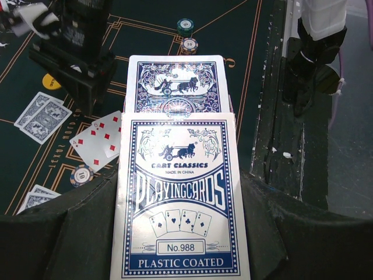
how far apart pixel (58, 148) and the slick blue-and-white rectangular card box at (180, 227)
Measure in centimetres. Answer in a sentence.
The estimated distance from the slick blue-and-white rectangular card box at (180, 227) to pixel (58, 148) is 41.2 cm.

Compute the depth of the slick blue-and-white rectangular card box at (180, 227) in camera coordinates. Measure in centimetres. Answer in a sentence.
From the viewpoint of this photo, the slick blue-and-white rectangular card box at (180, 227) is 11.1 cm away.

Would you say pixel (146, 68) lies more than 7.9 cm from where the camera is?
yes

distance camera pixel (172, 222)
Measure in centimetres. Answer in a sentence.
The camera sees pixel (172, 222) at a depth of 11.2 cm.

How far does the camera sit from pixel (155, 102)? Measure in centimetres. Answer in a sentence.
Pixel (155, 102) appears at a camera distance of 14.6 cm.

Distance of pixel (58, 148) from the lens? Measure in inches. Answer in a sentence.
The distance from the camera to pixel (58, 148) is 17.5 in.

